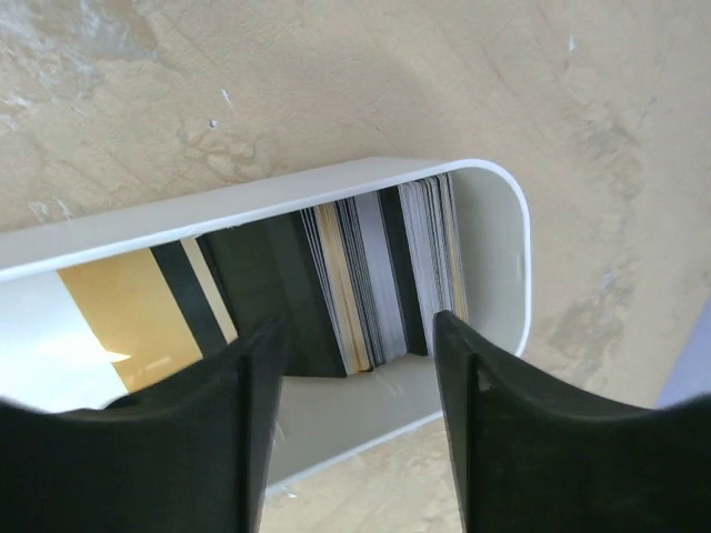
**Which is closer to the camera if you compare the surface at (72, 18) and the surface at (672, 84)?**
The surface at (72, 18)

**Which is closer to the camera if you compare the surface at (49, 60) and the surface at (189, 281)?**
The surface at (49, 60)

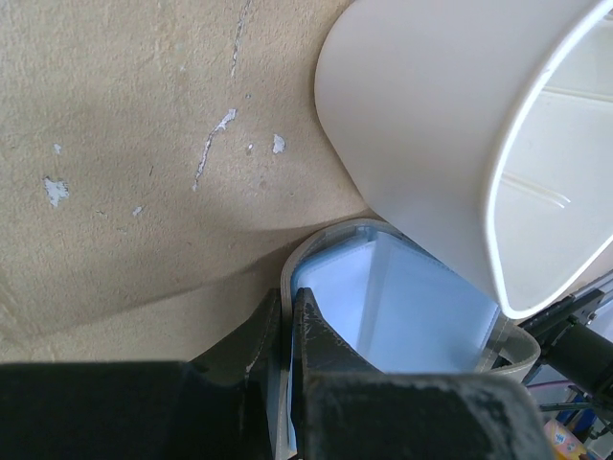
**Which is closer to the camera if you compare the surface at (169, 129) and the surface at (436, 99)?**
The surface at (436, 99)

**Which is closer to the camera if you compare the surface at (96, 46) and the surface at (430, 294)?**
The surface at (96, 46)

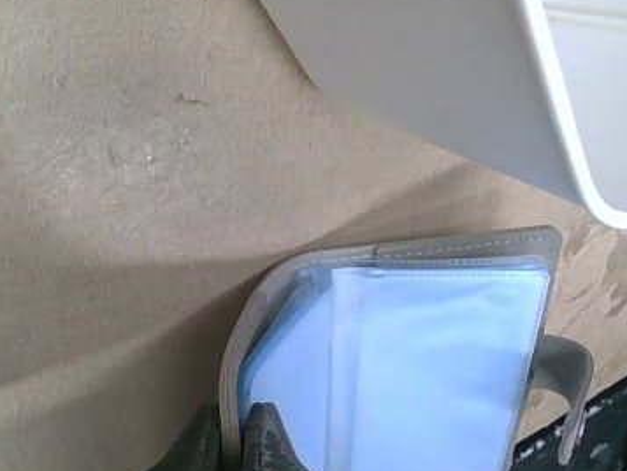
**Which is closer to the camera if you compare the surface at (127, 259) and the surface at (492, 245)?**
The surface at (127, 259)

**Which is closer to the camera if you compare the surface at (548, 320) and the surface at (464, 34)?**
The surface at (464, 34)

